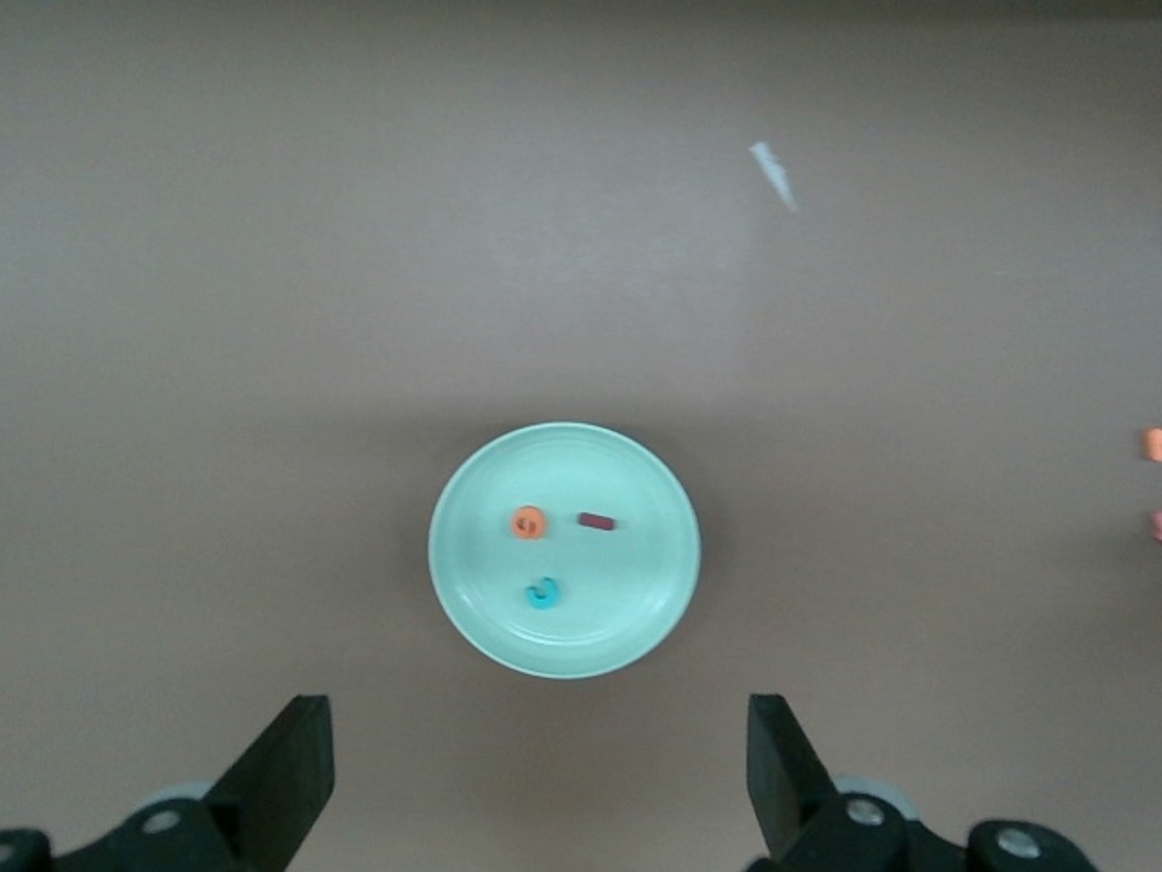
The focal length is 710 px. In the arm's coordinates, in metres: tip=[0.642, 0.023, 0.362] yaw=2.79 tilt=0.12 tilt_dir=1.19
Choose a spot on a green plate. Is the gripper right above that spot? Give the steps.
Green plate: pixel (636, 591)
Where the gripper would land: (573, 431)
Error right in the image ≈ 0.045 m
Error up in the image ≈ -0.127 m
Image right, in the arm's axes = (cos(yaw), sin(yaw)) = (cos(2.79), sin(2.79)) = (-0.939, 0.344)
Image up, in the arm's axes = (-sin(yaw), cos(yaw)) = (-0.344, -0.939)
Move = error right · image right + error up · image up = 0.045 · (-0.939, 0.344) + (-0.127) · (-0.344, -0.939) = (0.001, 0.135) m
Target = tip + move = (0.642, 0.023) + (0.001, 0.135) = (0.643, 0.158) m
Length of the move = √(0.001² + 0.135²) = 0.135 m
Lined up (within 0.02 m)? 0.135 ≥ 0.02, so no
